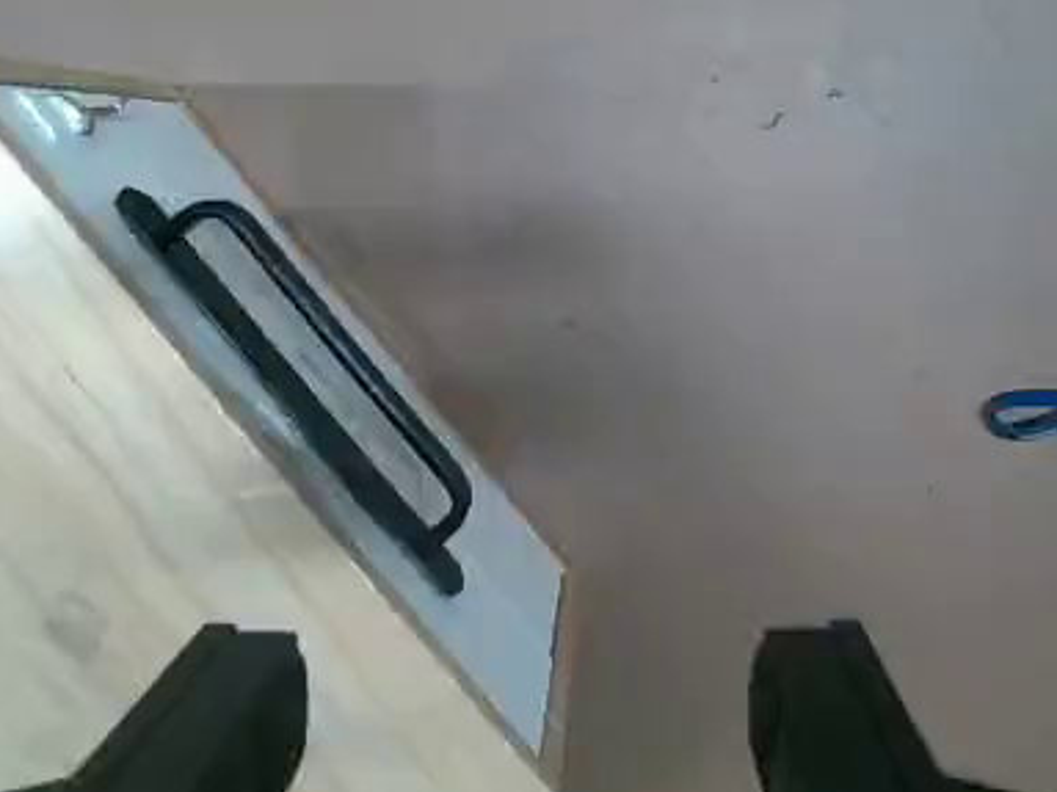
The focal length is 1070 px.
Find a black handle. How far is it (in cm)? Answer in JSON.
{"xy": [161, 233], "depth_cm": 41.2}
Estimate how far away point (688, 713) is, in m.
0.61
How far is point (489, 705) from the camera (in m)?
0.40
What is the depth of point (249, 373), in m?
0.41
